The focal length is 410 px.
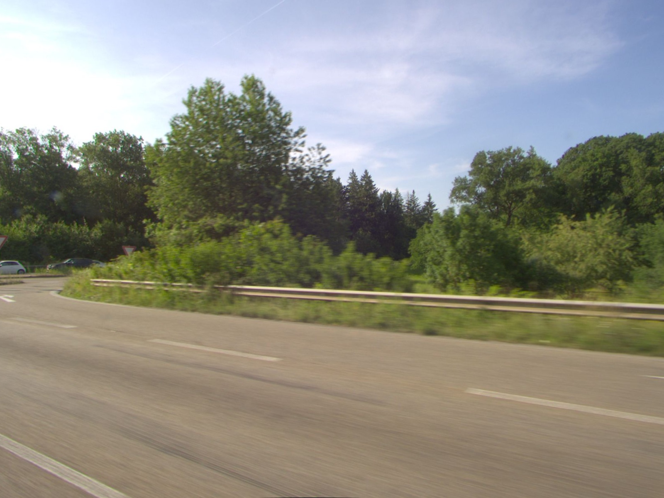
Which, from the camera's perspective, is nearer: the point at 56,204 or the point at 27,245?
the point at 27,245

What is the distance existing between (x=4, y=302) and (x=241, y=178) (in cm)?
1080

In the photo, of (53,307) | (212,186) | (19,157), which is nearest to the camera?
(53,307)

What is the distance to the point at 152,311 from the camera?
12.5m

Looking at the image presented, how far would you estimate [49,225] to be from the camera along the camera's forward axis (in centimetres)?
5714

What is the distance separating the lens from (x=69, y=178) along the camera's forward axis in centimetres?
6776

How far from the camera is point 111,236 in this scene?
197ft

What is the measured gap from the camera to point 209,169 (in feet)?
64.6

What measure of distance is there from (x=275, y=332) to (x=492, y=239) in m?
29.1

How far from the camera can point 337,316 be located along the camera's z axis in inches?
406

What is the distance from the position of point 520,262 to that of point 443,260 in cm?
735

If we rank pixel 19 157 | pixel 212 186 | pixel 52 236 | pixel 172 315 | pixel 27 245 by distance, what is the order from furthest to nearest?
pixel 19 157 > pixel 52 236 > pixel 27 245 > pixel 212 186 > pixel 172 315

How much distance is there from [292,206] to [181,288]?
305 inches

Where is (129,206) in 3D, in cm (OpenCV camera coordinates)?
(-3745, -748, 7347)

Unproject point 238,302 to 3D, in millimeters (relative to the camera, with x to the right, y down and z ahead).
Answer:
(-2856, 1548, 12144)

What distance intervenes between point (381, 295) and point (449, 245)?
81.9 ft

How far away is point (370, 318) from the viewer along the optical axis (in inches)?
395

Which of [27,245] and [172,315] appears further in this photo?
[27,245]

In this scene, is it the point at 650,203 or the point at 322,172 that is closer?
the point at 322,172

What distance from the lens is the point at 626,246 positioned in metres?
42.5

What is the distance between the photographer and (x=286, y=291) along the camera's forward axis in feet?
38.7

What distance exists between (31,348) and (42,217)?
62780 mm

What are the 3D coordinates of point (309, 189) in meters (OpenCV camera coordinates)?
(-1.25, -3.15, 22.39)
